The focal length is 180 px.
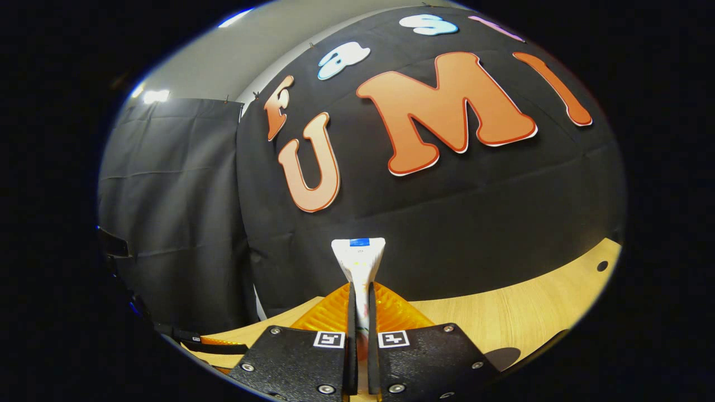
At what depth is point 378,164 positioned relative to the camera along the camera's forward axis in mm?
418

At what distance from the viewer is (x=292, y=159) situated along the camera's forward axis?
0.606m

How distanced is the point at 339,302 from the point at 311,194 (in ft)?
1.627

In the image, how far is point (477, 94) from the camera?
238mm

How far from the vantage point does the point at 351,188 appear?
47.5cm

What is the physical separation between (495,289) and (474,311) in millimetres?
87

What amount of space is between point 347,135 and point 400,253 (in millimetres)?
378

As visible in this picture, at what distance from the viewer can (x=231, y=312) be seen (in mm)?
527

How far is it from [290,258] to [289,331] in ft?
2.142

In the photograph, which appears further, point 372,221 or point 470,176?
point 372,221

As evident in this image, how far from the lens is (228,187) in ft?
2.451

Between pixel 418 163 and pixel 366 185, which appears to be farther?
pixel 366 185

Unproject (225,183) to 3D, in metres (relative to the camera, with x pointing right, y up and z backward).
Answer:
(-0.701, 0.136, -0.741)

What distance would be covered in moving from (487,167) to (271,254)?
0.830 m

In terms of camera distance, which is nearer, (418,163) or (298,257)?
(418,163)

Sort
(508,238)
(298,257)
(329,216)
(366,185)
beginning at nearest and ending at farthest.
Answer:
(508,238) → (366,185) → (329,216) → (298,257)

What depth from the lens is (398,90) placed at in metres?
0.343

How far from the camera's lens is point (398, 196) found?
0.403 m

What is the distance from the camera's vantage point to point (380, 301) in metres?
0.104

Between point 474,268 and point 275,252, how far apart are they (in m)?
0.719

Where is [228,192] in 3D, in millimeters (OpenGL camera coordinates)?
(-675, 81, -743)

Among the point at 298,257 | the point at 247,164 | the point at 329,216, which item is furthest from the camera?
the point at 247,164

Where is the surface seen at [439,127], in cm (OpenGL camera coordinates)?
(16.8, 18.7, -31.4)
